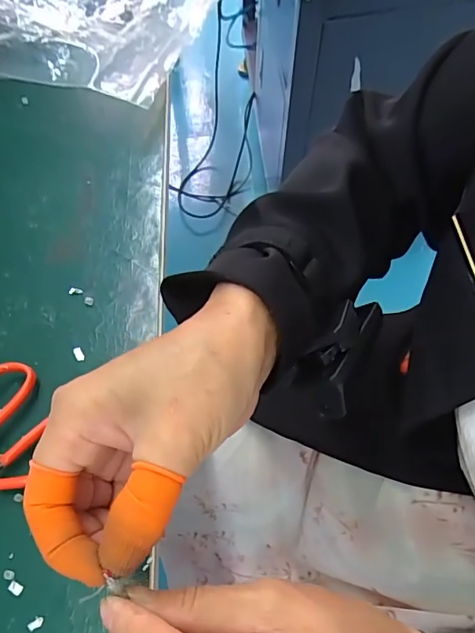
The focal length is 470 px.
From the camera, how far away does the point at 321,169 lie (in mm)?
294

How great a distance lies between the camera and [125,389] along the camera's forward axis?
169 mm

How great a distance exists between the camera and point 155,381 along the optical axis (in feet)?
0.561

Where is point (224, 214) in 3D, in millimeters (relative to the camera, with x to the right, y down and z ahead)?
(-51, -277, 1465)

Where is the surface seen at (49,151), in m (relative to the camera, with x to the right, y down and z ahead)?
(-0.177, -0.146, 0.455)

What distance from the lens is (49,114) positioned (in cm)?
46.4

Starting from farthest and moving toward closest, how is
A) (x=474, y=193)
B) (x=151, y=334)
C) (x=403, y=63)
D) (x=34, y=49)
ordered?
(x=403, y=63) → (x=34, y=49) → (x=151, y=334) → (x=474, y=193)

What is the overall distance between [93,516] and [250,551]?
0.369 metres

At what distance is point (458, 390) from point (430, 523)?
15.2cm

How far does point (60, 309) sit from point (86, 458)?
20.2 cm

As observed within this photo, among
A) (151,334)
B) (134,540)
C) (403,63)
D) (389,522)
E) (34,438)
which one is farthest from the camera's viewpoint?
(403,63)

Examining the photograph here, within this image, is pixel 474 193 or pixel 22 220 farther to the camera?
pixel 22 220

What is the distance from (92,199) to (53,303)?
105mm

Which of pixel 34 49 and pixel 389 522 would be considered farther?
pixel 34 49

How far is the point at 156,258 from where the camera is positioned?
37.4 centimetres

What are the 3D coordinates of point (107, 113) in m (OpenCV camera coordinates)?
(-0.117, -0.170, 0.441)

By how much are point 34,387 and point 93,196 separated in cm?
17.8

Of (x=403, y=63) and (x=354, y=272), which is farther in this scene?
(x=403, y=63)

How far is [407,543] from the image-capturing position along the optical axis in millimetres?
350

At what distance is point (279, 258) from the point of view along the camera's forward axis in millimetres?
233

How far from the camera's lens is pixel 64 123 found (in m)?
0.459

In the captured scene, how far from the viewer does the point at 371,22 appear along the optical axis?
0.869 m

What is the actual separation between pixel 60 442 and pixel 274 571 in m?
0.415
